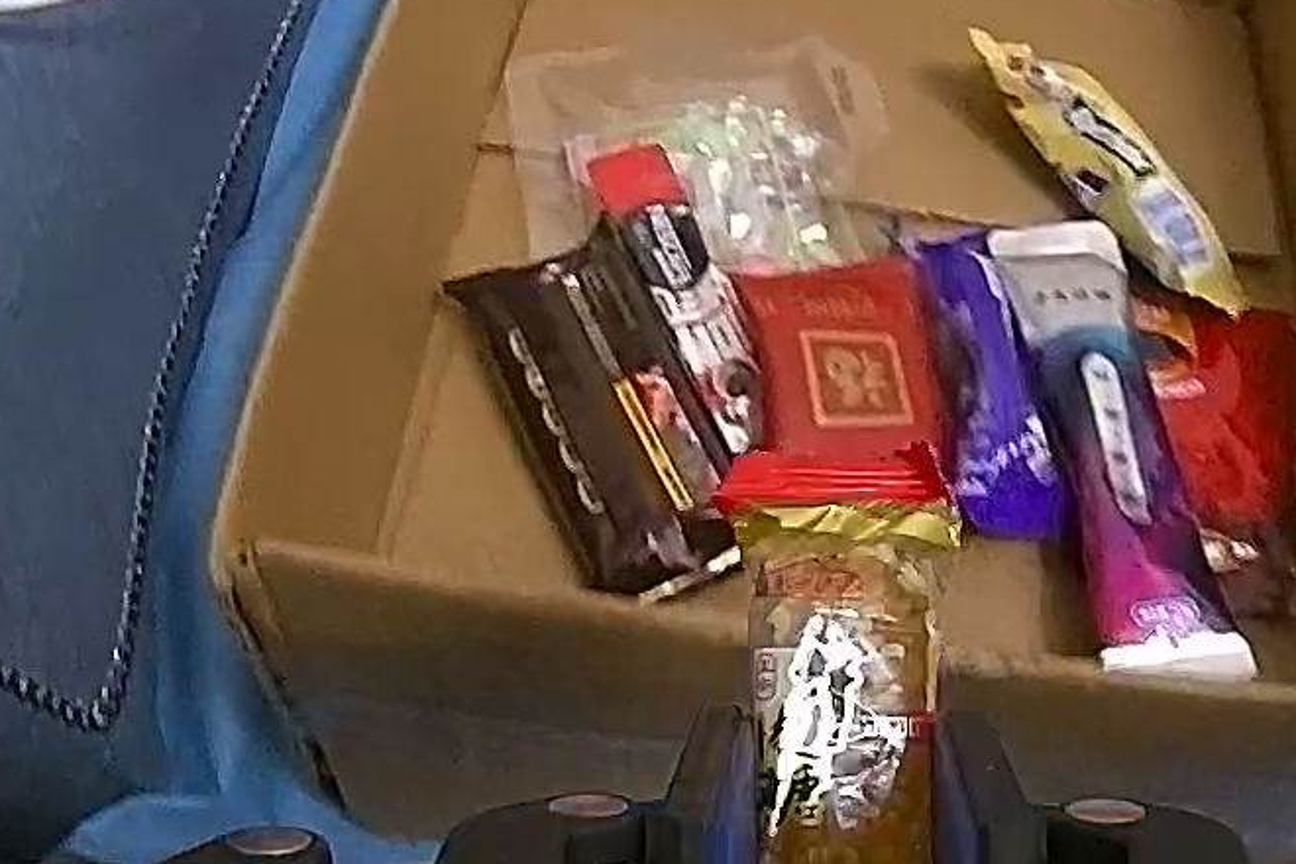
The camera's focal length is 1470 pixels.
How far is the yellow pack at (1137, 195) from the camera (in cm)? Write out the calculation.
Physical size ≈ 11.2 cm
Edges: (1004, 41), (1236, 310)
Size in pixels = sqrt((1236 - 1004)^2 + (310 - 41)^2) = 355 px
Distance = focal length * physical size / size in pixels = 1470 * 11.2 / 355 = 46.4 cm
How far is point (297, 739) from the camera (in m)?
0.31
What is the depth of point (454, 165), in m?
0.41
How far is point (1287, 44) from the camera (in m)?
0.48
